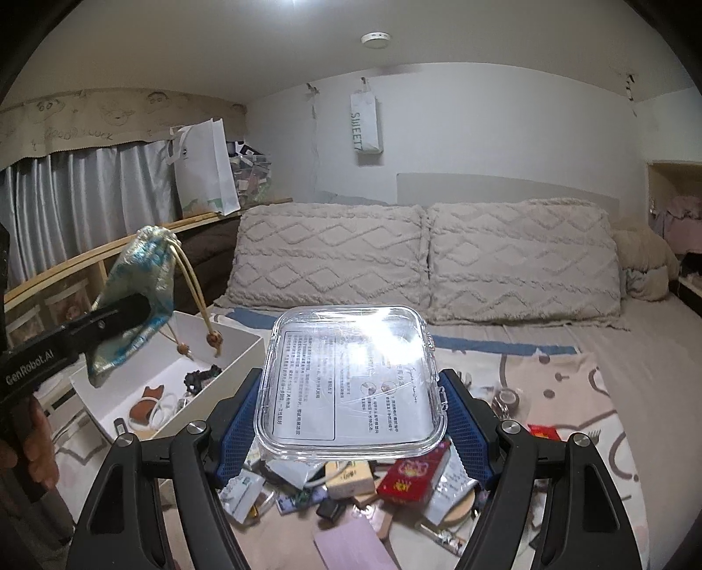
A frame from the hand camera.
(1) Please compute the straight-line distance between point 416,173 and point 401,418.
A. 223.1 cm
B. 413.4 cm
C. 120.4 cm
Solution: C
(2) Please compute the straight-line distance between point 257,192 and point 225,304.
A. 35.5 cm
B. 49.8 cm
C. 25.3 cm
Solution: B
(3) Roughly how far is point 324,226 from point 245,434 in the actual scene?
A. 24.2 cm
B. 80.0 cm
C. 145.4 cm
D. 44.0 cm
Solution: B
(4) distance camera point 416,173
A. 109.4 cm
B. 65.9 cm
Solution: A
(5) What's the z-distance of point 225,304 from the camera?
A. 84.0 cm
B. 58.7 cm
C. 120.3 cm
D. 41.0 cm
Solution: A
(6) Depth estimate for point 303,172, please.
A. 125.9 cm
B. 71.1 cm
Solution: A
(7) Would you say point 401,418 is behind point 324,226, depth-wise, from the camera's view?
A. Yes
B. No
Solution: B
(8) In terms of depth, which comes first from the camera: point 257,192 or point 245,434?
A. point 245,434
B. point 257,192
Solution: A
